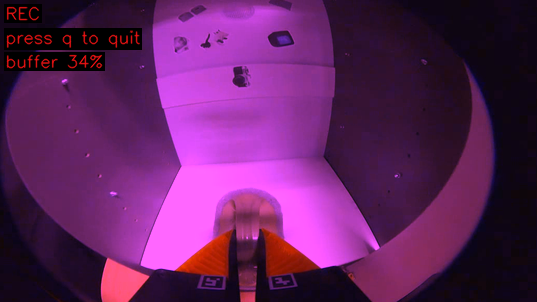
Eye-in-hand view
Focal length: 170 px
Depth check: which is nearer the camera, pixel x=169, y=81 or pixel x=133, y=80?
pixel x=133, y=80
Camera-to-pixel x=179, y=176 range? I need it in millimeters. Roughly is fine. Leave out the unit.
337
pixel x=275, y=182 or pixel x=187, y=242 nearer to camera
pixel x=187, y=242
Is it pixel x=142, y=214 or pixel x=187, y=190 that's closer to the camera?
pixel x=142, y=214
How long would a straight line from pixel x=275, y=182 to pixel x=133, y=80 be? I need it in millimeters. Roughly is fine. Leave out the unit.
330
